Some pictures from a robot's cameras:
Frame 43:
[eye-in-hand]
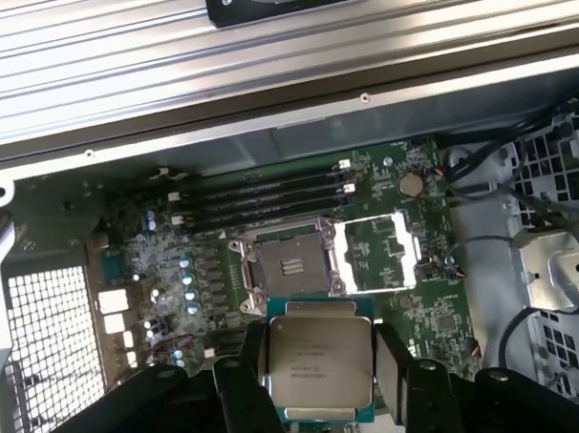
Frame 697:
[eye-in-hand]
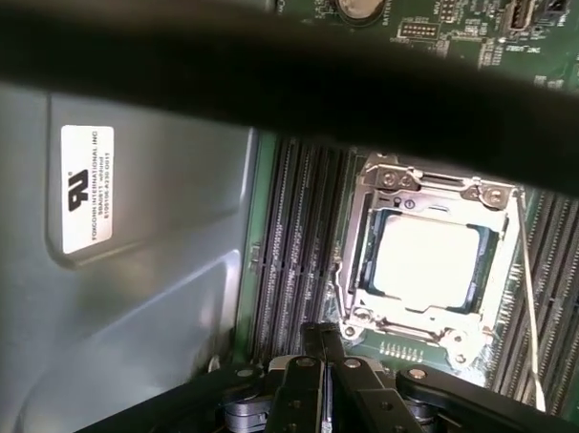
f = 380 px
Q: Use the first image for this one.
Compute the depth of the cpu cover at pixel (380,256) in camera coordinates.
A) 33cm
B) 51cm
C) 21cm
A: A)
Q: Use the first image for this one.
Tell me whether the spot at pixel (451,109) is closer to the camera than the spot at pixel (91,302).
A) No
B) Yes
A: B)
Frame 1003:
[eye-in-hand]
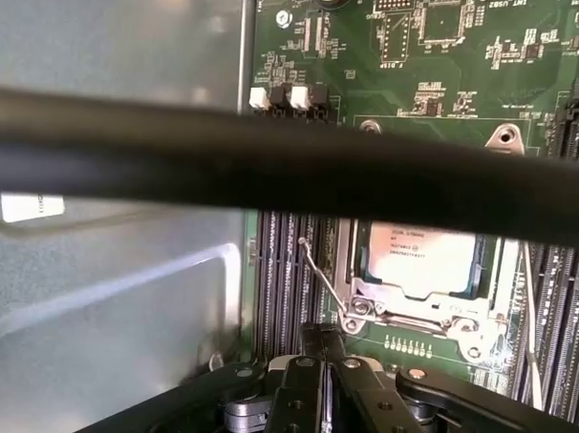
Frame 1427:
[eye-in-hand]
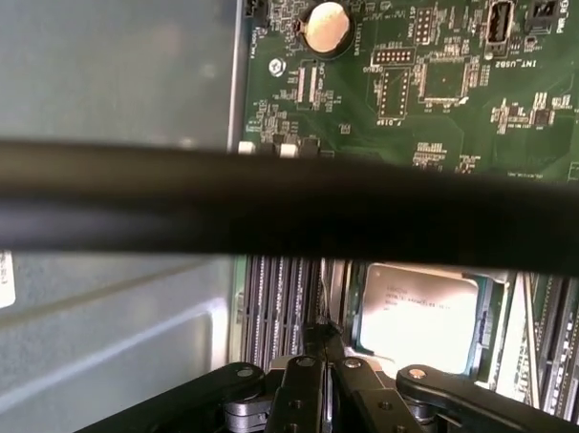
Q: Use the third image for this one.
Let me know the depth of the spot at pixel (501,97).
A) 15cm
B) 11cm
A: A)
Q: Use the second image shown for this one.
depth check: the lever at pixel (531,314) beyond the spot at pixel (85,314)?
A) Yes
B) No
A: A)
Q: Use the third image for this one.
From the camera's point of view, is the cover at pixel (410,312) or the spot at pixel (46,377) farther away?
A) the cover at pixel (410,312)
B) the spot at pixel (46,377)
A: A)
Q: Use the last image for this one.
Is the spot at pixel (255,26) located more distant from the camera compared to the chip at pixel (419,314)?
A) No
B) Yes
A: B)
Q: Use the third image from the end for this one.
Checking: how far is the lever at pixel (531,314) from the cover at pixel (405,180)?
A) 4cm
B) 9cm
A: B)
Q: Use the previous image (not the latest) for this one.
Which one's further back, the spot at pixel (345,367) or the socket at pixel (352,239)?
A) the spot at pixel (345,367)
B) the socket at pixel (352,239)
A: B)
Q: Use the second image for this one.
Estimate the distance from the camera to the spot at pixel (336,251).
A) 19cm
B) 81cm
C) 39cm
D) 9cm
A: A)
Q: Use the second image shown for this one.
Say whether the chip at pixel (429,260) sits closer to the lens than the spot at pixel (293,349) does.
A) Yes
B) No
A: A)
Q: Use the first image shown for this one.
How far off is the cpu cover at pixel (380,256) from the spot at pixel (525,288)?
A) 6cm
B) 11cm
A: B)
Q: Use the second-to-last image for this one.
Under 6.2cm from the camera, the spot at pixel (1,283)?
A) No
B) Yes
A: A)
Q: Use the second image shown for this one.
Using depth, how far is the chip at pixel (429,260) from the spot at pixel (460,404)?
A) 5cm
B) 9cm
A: B)
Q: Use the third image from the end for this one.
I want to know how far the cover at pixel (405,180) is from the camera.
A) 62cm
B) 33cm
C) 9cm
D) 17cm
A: D)
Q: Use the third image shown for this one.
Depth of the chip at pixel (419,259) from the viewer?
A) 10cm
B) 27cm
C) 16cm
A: C)
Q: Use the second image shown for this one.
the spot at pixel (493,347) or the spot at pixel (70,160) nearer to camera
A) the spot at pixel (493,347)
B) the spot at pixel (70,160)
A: B)
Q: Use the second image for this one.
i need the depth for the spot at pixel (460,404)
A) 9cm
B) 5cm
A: A)
